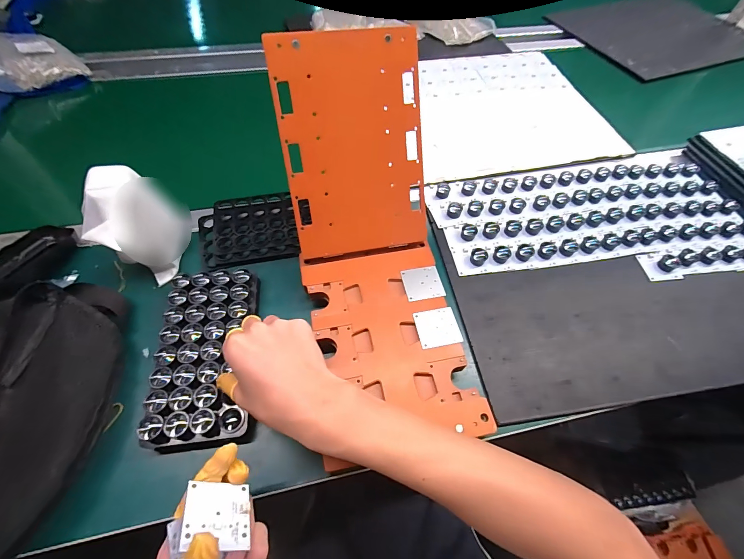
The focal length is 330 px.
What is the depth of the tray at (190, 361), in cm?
37.0
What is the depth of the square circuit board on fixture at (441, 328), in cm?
37.9
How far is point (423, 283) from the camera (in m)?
0.41
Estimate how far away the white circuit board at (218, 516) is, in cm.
22.9
